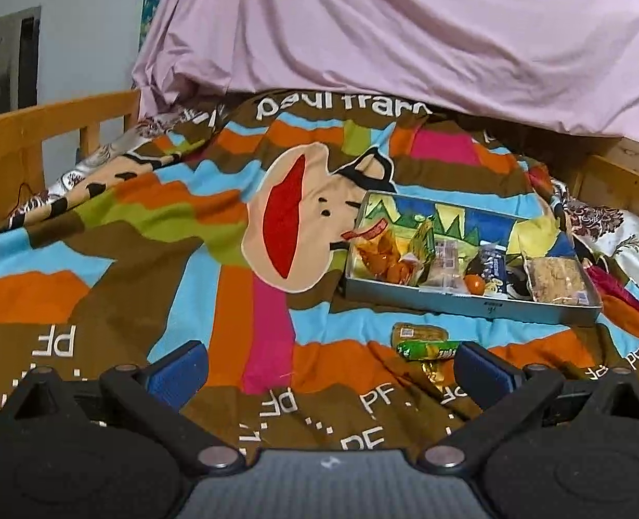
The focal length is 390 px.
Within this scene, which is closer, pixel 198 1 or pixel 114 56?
pixel 198 1

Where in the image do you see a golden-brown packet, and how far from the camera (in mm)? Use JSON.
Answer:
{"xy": [419, 333], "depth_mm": 402}

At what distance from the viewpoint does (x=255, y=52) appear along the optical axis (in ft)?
2.840

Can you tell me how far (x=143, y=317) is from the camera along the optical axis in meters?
0.301

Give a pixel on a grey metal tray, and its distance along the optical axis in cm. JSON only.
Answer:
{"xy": [475, 305], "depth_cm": 43.5}

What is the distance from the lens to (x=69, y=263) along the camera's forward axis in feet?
0.963

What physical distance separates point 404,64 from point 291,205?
1.582 ft

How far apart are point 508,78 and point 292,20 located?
21.30 inches

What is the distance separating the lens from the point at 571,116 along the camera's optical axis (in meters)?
0.710

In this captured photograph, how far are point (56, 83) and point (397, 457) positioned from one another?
1549mm

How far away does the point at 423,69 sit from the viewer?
0.774 meters

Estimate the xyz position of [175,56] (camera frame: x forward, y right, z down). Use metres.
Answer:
(0.774, -0.345, -0.476)

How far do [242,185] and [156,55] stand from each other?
21.36 inches

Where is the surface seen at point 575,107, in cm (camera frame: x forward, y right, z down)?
(70.3, 59.6, -35.3)

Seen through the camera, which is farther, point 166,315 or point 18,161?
point 18,161

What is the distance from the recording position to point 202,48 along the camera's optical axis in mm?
803

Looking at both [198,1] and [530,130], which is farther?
[530,130]

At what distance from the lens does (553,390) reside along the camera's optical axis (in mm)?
77

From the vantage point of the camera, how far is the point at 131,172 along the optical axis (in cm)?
52.0

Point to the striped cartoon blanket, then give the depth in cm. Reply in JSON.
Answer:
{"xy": [132, 254], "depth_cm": 34.7}
